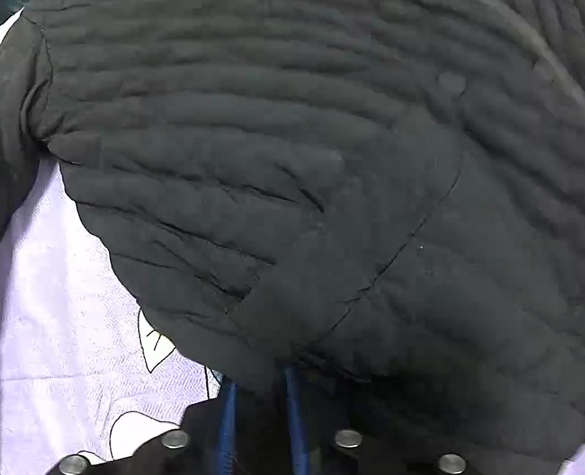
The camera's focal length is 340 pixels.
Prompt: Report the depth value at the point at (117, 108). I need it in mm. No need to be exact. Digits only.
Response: 145

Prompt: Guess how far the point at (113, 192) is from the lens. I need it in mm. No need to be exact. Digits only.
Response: 139

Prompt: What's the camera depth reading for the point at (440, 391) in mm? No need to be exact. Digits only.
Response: 105

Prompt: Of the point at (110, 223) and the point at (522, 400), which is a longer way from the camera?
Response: point at (110, 223)

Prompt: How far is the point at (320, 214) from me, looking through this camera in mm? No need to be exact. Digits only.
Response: 121

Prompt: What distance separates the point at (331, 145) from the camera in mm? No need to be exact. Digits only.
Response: 122

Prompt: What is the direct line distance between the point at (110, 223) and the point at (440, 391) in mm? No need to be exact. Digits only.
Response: 154

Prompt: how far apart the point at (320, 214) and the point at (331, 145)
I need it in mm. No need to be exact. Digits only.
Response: 26

